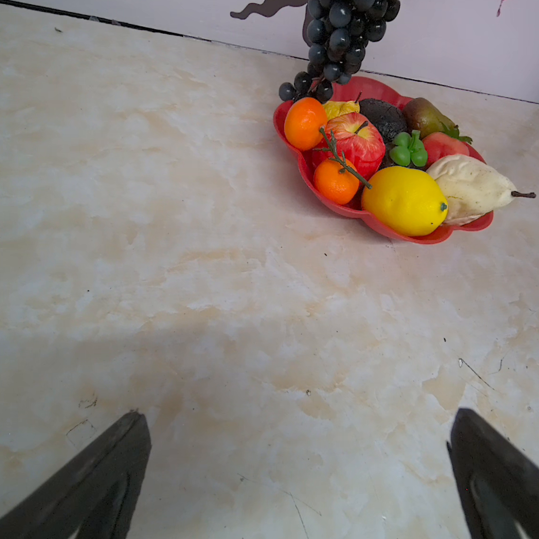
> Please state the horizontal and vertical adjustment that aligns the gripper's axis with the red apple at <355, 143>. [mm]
right by 58 millimetres, up by 37 millimetres
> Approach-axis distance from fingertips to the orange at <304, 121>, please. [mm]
243 millimetres
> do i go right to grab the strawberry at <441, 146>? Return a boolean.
true
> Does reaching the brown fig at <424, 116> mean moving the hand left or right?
right
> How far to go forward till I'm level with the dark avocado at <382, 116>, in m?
0.338 metres
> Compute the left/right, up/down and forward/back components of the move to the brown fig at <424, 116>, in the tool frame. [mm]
right by 154 millimetres, up by 51 millimetres, forward by 344 millimetres
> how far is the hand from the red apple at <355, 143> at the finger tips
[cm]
26.2 centimetres
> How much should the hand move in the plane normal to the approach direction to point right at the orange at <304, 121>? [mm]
right by 9 millimetres, up by 56 millimetres
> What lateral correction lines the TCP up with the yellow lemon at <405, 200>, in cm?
right by 9.6 centimetres
